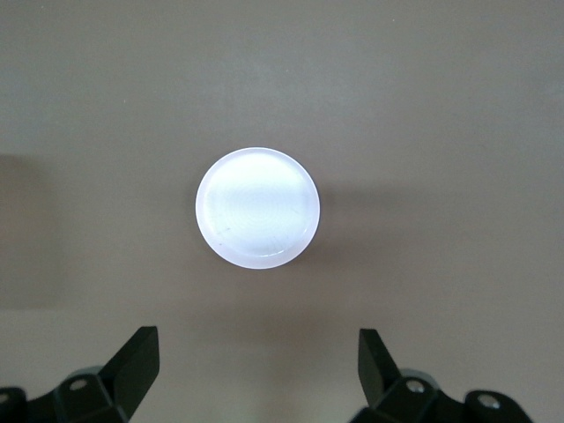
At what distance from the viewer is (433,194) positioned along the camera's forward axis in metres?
0.52

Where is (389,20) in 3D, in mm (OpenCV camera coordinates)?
(145, -266, 468)

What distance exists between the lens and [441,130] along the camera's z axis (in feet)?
1.63

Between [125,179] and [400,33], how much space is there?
0.45 m

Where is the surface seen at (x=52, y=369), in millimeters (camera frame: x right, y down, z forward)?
(-404, 274, 589)

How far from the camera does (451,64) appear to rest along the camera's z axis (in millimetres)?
478

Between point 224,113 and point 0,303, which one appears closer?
point 224,113

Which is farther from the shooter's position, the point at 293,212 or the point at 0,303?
the point at 0,303

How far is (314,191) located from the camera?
1.644 feet

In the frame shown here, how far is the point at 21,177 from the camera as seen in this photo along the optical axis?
523 mm

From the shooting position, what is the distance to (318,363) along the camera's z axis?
575mm

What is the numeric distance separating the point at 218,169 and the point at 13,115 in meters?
0.32

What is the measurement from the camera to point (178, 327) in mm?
569

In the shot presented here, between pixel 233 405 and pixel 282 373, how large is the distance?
0.11m

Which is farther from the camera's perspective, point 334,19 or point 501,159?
point 501,159

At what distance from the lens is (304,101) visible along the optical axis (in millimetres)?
493

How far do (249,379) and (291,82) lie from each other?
1.603 ft

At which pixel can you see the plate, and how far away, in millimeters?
(256, 208), 522 millimeters
